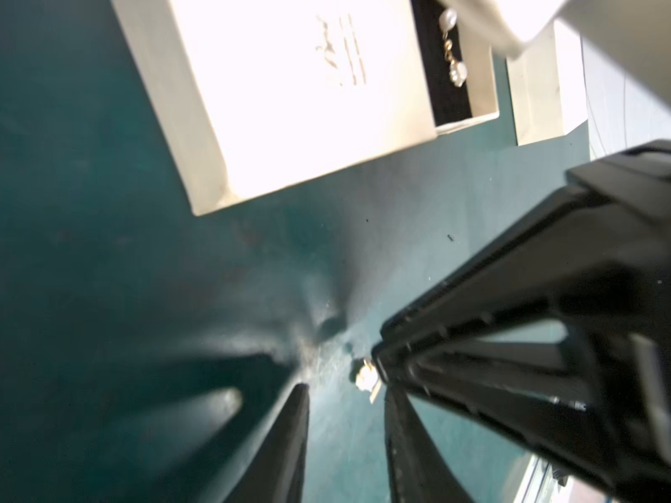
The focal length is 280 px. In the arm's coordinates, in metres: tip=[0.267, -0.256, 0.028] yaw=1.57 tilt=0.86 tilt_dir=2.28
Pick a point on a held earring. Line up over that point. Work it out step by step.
Held earring: at (366, 378)
Going straight down, the gripper lands at: (319, 386)
Offset right in the image ~ 0.022 m
Offset up in the image ~ -0.003 m
Image right, in the arm's axes = (cos(yaw), sin(yaw)) = (cos(1.57), sin(1.57)) = (0.001, 1.000)
Image up, in the arm's axes = (-sin(yaw), cos(yaw)) = (-1.000, 0.001)
Move = offset right * image right + offset up * image up = 0.022 * (0.001, 1.000) + (-0.003) * (-1.000, 0.001) = (0.003, 0.022) m
Target = tip + move = (0.267, -0.256) + (0.003, 0.022) = (0.270, -0.234) m
Distance to move = sqrt(0.003**2 + 0.022**2) = 0.022 m
Already lined up (within 0.02 m)? 0.022 >= 0.02, so no
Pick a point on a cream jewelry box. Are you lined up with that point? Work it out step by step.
Cream jewelry box: at (298, 86)
Going straight down, the gripper lands at: (319, 386)
Offset right in the image ~ -0.032 m
Offset up in the image ~ 0.082 m
Image right, in the arm's axes = (cos(yaw), sin(yaw)) = (cos(1.57), sin(1.57)) = (0.001, 1.000)
Image up, in the arm's axes = (-sin(yaw), cos(yaw)) = (-1.000, 0.001)
Move = offset right * image right + offset up * image up = -0.032 * (0.001, 1.000) + 0.082 * (-1.000, 0.001) = (-0.082, -0.032) m
Target = tip + move = (0.267, -0.256) + (-0.082, -0.032) = (0.185, -0.288) m
Distance to move = sqrt((-0.082)**2 + (-0.032)**2) = 0.088 m
Lined up (within 0.02 m)? 0.088 >= 0.02, so no
